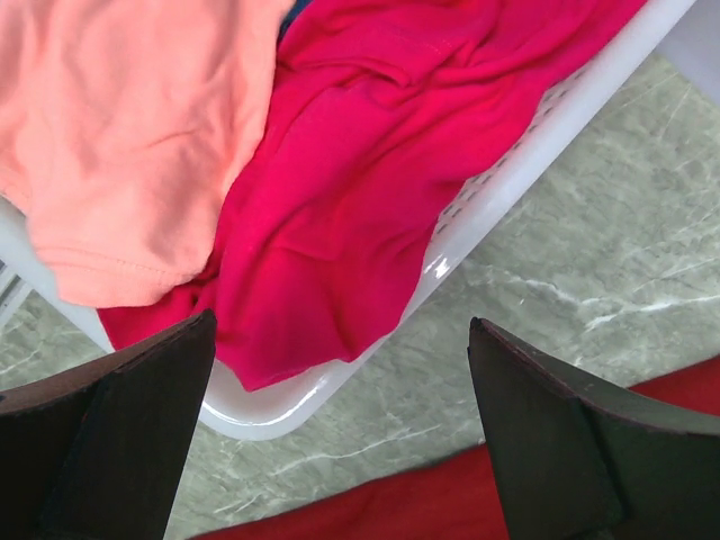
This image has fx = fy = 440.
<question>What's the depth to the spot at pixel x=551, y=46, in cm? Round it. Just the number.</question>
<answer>20</answer>
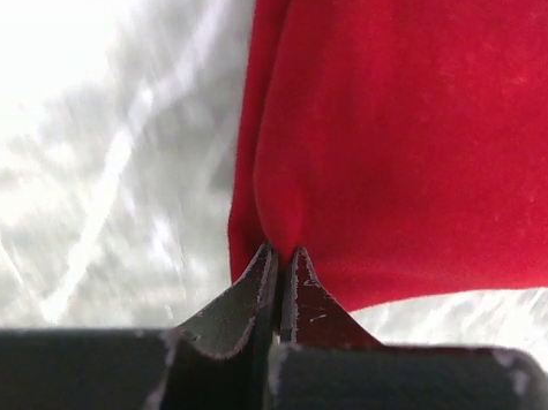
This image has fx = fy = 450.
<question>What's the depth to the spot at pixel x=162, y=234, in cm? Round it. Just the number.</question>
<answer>18</answer>
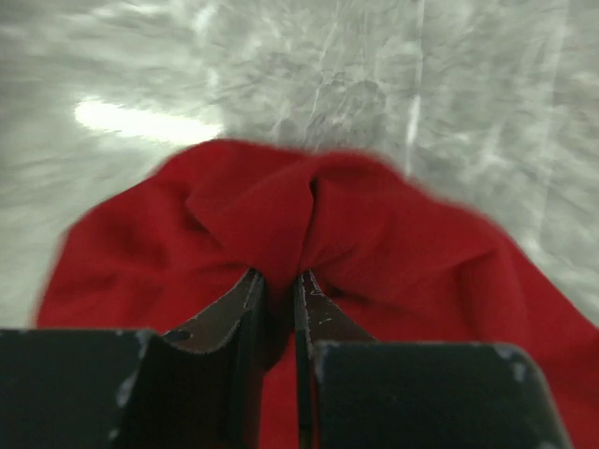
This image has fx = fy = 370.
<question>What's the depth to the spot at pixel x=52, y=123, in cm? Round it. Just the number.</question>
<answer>21</answer>
